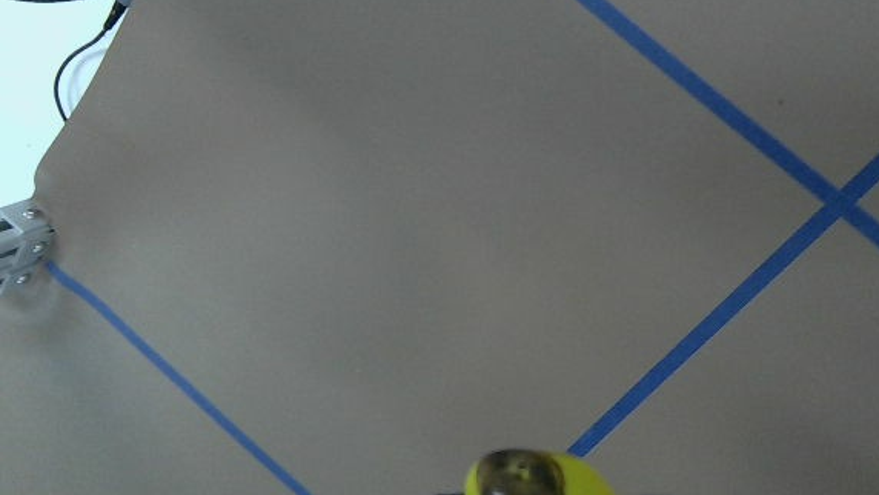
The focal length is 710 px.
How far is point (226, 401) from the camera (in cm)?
50.7
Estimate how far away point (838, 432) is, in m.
0.386
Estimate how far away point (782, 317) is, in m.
0.381
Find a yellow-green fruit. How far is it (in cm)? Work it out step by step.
Position in the image: (517, 485)
Endpoints: (466, 484), (606, 484)
Size in the image = 606 − 466 = 140 px
True size ≈ 3.0 cm
Distance from the camera = focal length × true size ÷ size in the image = 710 × 3.0 ÷ 140 = 15.2 cm
